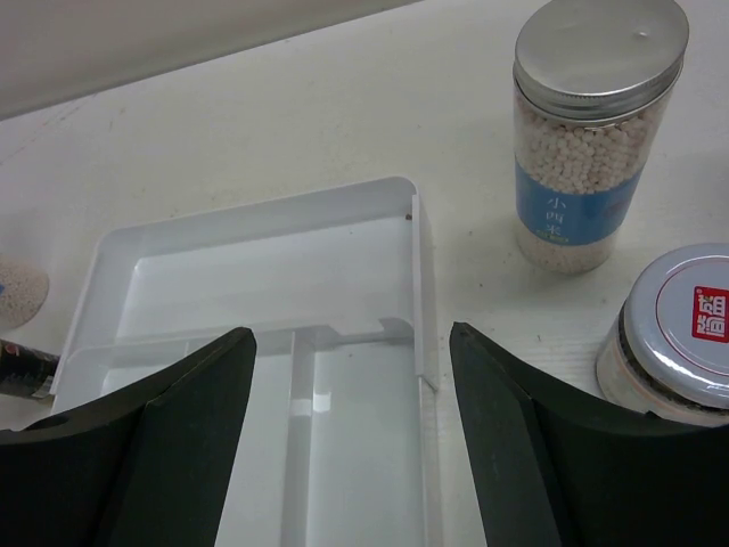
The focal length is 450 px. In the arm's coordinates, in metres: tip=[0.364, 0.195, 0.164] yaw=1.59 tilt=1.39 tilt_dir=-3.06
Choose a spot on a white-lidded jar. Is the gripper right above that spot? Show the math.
White-lidded jar: pixel (664, 352)
Going straight down, the gripper lands at: (425, 408)
Error right in the picture ≈ 0.102 m
Error up in the picture ≈ -0.002 m
Picture right, in the arm's axes = (cos(yaw), sin(yaw)) = (cos(1.59), sin(1.59)) = (-0.019, 1.000)
Picture up, in the arm's axes = (-sin(yaw), cos(yaw)) = (-1.000, -0.019)
Move = error right × picture right + error up × picture up = 0.102 × (-0.019, 1.000) + (-0.002) × (-1.000, -0.019) = (0.000, 0.102) m
Goal = tip + move = (0.364, 0.195) + (0.000, 0.102) = (0.364, 0.297) m
Distance to move = √(0.000² + 0.102²) = 0.102 m
Lined up (within 0.02 m)? 0.102 ≥ 0.02, so no
